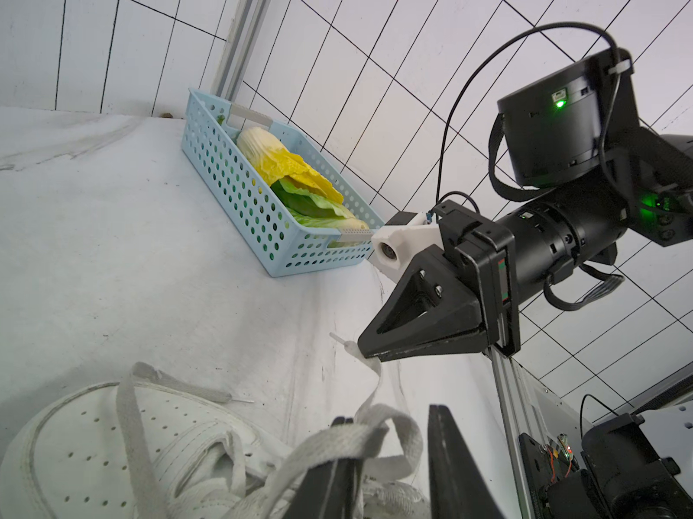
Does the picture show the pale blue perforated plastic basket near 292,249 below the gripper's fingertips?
no
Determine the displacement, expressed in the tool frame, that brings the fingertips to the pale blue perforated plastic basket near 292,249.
left: 3.7 in; down: 2.0 in; forward: 9.4 in
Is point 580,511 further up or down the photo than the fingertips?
down
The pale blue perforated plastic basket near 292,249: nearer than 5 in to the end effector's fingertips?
no
